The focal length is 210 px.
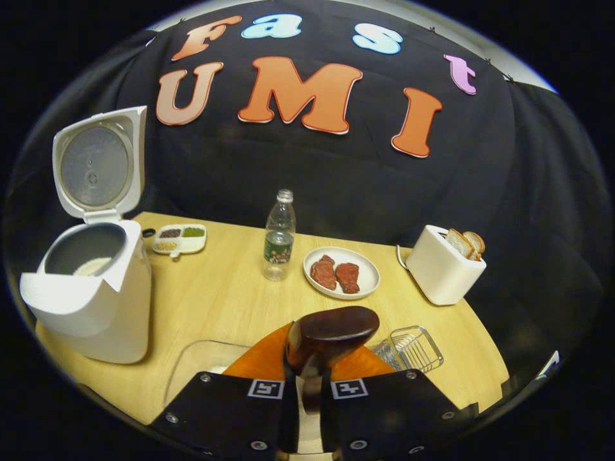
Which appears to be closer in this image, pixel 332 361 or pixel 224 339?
pixel 332 361

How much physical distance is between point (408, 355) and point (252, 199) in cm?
72.3

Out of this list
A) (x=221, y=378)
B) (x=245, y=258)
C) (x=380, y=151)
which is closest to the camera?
(x=221, y=378)

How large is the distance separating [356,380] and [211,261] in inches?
19.73

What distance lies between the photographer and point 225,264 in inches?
19.17

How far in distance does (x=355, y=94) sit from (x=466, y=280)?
69.4 centimetres

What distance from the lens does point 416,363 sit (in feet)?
0.88

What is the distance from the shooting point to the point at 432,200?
0.73 metres

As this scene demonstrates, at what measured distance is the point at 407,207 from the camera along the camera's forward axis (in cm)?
74.6

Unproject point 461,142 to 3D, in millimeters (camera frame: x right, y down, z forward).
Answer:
(625, -408, 582)

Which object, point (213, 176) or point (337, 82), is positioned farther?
point (213, 176)

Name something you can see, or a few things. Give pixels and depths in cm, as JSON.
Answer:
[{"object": "glossy dark wooden spoon", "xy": [331, 332], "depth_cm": 6.6}]

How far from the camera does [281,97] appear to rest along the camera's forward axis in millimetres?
519

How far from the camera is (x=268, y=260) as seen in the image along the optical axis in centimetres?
43.8

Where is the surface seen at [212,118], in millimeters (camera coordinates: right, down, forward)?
(-324, -438, 552)

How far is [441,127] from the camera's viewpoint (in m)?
0.56

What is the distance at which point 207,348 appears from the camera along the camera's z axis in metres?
0.26

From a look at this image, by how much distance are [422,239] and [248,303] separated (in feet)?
1.67
